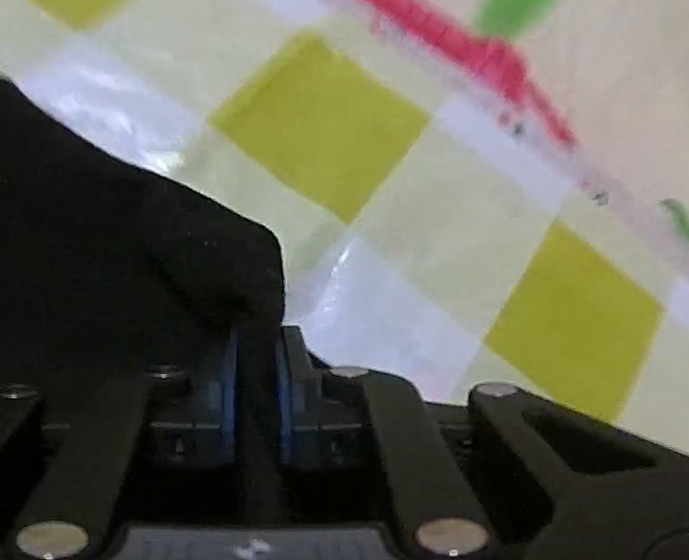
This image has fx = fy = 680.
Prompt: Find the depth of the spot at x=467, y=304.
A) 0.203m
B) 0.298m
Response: A

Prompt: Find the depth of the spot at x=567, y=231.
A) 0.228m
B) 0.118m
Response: A

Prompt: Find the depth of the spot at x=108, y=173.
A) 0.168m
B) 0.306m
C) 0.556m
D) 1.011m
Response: A

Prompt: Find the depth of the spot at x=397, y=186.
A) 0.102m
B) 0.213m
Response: B

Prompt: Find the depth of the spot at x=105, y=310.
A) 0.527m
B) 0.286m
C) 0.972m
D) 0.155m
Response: D

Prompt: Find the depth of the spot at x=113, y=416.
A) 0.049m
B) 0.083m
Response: B

